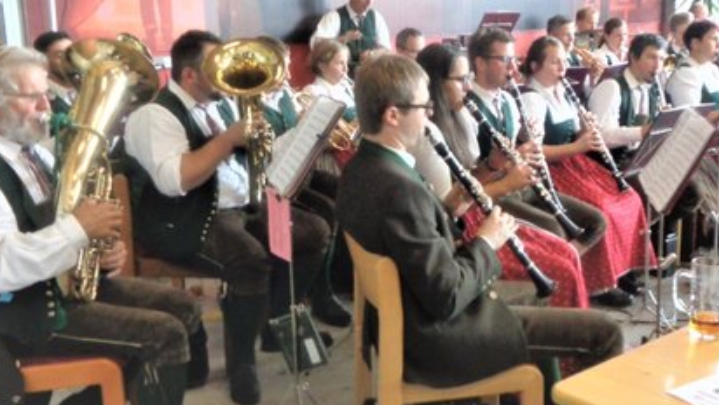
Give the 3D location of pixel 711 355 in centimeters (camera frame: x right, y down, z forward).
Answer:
(69, 30, 158)

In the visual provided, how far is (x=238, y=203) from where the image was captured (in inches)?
142

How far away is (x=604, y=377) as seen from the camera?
4.94ft

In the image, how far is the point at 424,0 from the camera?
848cm

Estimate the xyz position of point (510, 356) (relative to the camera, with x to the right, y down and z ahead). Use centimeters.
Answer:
(42, 43, 227)

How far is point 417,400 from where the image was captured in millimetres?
2266

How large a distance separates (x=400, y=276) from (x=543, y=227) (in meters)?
1.60

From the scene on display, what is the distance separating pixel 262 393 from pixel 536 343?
1.38 metres

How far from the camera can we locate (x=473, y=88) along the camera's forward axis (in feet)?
12.4

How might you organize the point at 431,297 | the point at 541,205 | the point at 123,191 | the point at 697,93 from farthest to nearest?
the point at 697,93
the point at 541,205
the point at 123,191
the point at 431,297

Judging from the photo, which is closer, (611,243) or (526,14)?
(611,243)

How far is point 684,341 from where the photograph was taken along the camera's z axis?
1655 millimetres

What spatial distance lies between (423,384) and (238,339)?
50.0 inches

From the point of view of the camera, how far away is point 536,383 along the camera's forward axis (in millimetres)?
2276

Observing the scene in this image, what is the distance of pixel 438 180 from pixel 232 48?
40.7 inches

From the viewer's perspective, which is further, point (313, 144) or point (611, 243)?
point (611, 243)

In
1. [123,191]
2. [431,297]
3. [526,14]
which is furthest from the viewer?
[526,14]

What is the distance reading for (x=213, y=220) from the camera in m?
3.37

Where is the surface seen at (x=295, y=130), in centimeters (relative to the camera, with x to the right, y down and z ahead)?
(-19, -22, 254)

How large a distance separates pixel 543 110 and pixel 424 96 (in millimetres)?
1864

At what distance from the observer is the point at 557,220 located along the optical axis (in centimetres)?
361

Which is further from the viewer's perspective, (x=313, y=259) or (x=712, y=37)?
(x=712, y=37)

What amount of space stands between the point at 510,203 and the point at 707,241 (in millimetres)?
2089
